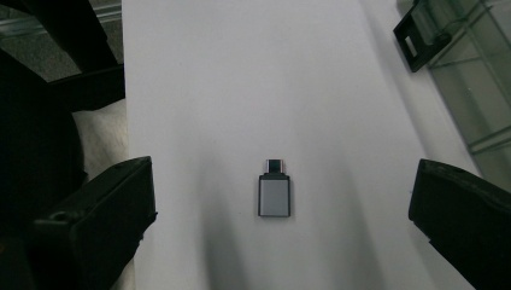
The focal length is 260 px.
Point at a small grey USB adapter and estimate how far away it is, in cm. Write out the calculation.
Position in the image: (274, 181)
Opposite edges: (274, 160), (274, 216)
Size in pixels = 216 - 160 = 56 px
Physical size ≈ 2.6 cm
Depth = focal length · physical size / size in pixels = 260 · 2.6 / 56 = 12.1 cm
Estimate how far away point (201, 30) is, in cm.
15.8
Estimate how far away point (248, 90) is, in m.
0.14
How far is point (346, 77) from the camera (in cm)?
14.3
